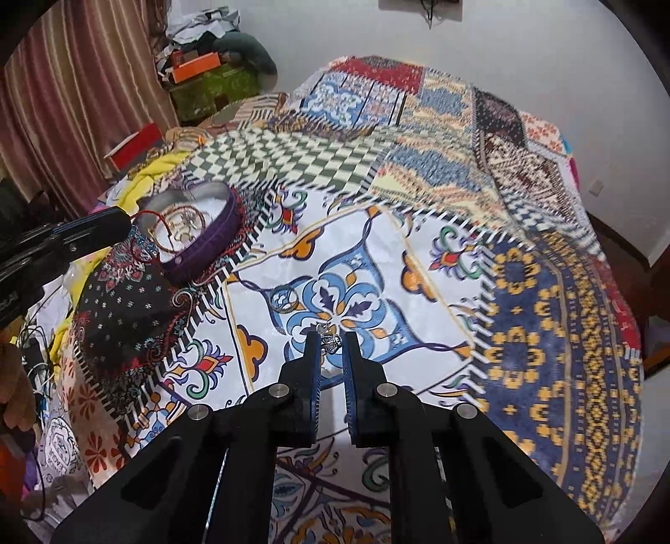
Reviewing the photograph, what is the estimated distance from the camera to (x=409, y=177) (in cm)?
23.3

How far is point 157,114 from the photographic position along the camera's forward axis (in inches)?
46.56

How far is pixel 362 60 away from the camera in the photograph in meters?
0.527

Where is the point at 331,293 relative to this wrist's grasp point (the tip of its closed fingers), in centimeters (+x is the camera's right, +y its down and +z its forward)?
(0.3, -2.4, 5.7)

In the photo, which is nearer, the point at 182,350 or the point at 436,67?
the point at 182,350

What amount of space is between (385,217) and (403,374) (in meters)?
0.116

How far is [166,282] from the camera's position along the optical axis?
20.4 centimetres

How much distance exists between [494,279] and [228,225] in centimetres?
22.3

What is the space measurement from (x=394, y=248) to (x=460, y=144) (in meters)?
0.361

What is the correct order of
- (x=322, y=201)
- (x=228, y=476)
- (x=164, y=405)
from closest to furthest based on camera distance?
1. (x=228, y=476)
2. (x=164, y=405)
3. (x=322, y=201)

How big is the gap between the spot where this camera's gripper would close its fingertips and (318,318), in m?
0.052

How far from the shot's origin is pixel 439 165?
28.0 centimetres

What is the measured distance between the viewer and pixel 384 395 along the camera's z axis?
0.075 metres

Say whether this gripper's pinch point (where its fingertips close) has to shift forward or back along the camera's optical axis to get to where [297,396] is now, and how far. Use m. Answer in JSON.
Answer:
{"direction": "back", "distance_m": 0.053}

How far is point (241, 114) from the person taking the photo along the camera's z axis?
871mm

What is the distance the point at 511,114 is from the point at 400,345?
0.678 metres

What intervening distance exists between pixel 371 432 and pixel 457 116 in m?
0.631

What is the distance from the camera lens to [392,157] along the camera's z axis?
255 millimetres

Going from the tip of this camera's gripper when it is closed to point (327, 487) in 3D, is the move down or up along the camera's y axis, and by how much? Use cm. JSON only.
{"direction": "down", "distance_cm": 7.4}

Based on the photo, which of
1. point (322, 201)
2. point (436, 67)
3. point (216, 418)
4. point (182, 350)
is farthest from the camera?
point (436, 67)

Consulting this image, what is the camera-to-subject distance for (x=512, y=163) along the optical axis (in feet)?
1.276

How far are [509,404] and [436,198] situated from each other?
177 millimetres

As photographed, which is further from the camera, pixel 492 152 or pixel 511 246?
pixel 492 152

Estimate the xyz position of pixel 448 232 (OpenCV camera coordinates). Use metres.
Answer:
(0.096, -0.035, 0.186)

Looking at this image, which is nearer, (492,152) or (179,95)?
(492,152)

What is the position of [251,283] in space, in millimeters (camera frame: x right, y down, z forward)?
(-59, 6, 197)

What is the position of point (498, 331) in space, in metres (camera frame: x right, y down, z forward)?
(0.113, 0.036, 0.140)
